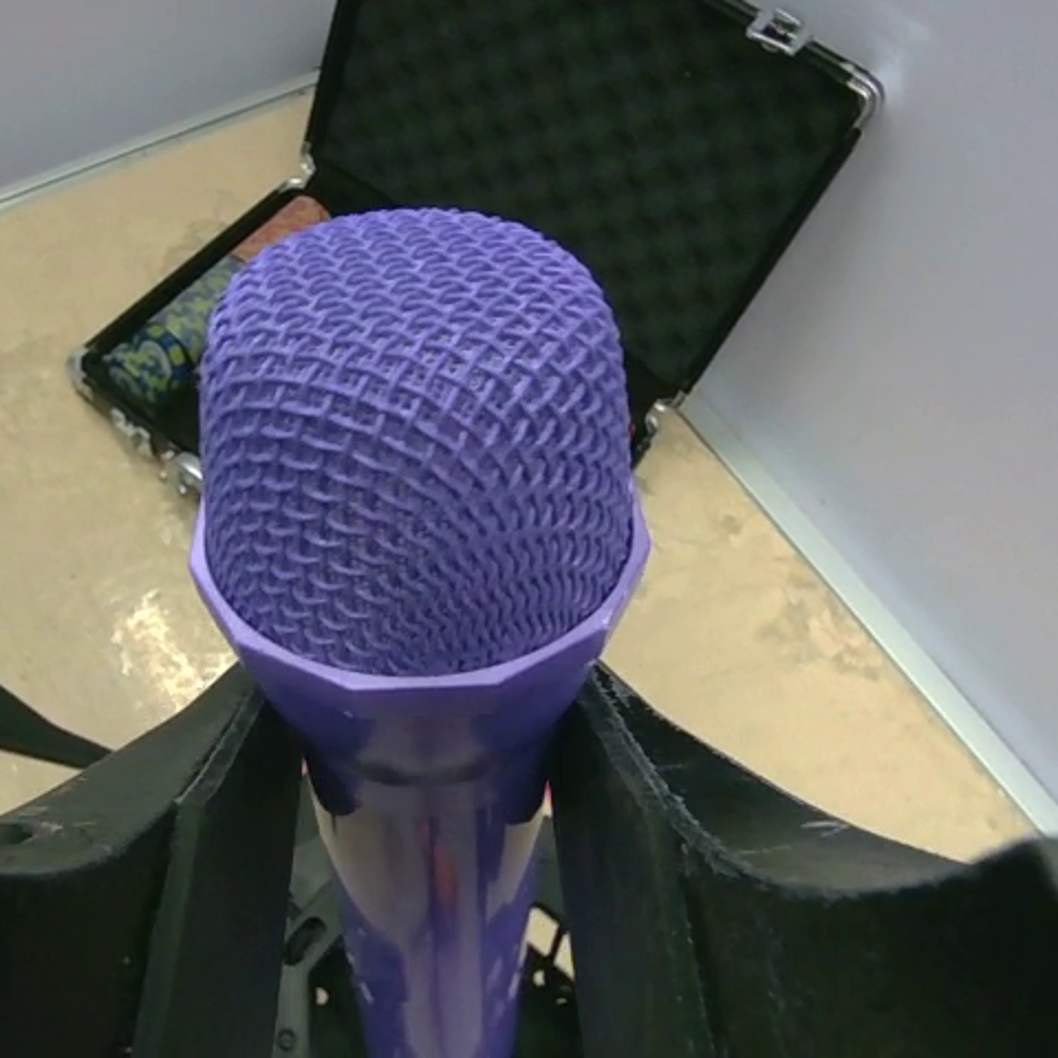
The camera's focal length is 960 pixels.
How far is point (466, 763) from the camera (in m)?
0.103
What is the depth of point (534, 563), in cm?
8.6
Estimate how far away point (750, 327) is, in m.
0.583
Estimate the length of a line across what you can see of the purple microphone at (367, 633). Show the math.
Physical span ≈ 3.7 cm
Endpoints: (225, 633), (607, 633)
Apparent span = 607 - 225 = 382 px
